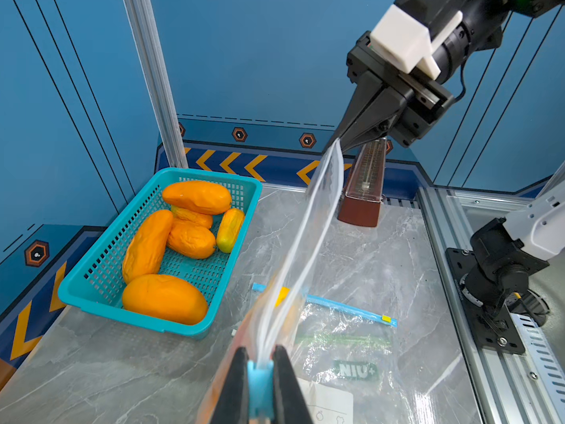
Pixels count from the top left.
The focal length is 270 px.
Prompt: Give the depth of the spot at pixel (520, 260) relative to the camera.
Response: 43.3 centimeters, roughly.

Prompt: Is the spot at pixel (320, 147) farther from the camera than the spot at pixel (378, 269), or is it the other way around?
Response: Looks like the spot at pixel (320, 147).

Prompt: Estimate how far the spot at pixel (19, 314) lies from the spot at pixel (520, 260) in the physical scene.
Response: roughly 80.9 centimeters

Prompt: Would you say the spot at pixel (19, 314) sits under 90 centimeters away from the camera? Yes or no?
Response: Yes.

Prompt: The spot at pixel (320, 147) and the spot at pixel (378, 269): distance?
Response: 34.6 centimeters

Prompt: What's the distance from my viewpoint to the spot at pixel (82, 73)?
Response: The camera is 48.5 centimeters from the spot at pixel (82, 73).

Prompt: Of the spot at pixel (293, 127) and the spot at pixel (402, 383), which sits deeper in the scene?
Response: the spot at pixel (293, 127)

